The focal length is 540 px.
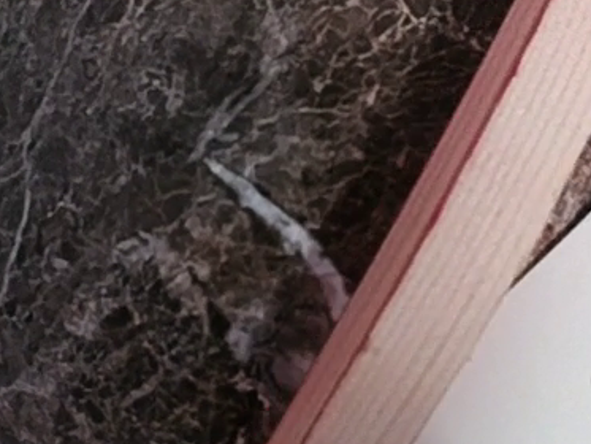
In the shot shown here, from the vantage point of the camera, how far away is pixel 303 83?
0.104m

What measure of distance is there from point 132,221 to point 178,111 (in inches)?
0.95

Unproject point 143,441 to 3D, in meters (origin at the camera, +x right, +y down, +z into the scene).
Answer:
(-0.034, 0.048, 0.109)

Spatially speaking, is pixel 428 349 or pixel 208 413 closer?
pixel 428 349

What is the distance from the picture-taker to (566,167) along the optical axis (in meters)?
0.072

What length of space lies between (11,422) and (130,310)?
47 mm

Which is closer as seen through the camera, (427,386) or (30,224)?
(427,386)

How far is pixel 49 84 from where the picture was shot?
11.2cm

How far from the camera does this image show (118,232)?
0.110 meters

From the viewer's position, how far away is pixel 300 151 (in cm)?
10.4

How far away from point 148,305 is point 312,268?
3.5 cm

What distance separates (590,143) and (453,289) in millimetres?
50

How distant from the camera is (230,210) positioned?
10.6 centimetres

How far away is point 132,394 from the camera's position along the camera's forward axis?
0.110 m

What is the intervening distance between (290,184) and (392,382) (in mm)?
46

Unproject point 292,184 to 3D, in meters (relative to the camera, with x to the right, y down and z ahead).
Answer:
(-0.001, -0.007, 0.104)

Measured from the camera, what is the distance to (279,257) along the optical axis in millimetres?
105

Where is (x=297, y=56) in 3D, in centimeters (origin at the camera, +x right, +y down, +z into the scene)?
(0.0, -3.3, 10.4)

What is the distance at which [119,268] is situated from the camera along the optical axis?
11.0 centimetres

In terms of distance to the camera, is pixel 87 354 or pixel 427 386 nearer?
pixel 427 386

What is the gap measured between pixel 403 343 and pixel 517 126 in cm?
3.5
